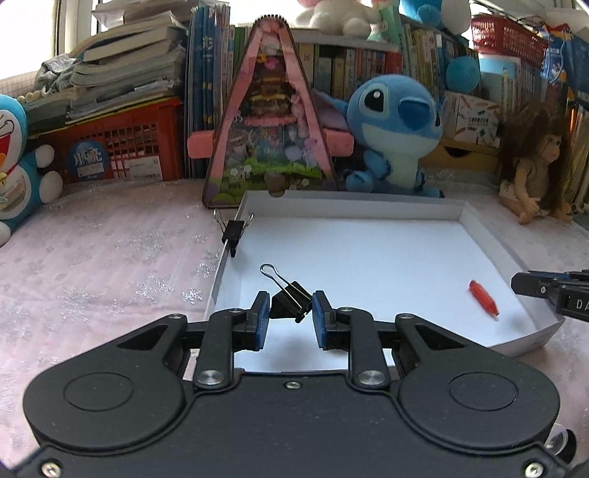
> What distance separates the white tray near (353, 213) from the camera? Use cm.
33.8 cm
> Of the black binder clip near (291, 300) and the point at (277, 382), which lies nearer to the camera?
the point at (277, 382)
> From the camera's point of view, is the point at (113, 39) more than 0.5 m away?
no
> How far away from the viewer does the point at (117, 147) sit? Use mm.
383 mm
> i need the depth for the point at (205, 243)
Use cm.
28.6 cm
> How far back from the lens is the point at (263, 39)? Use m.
0.254 m
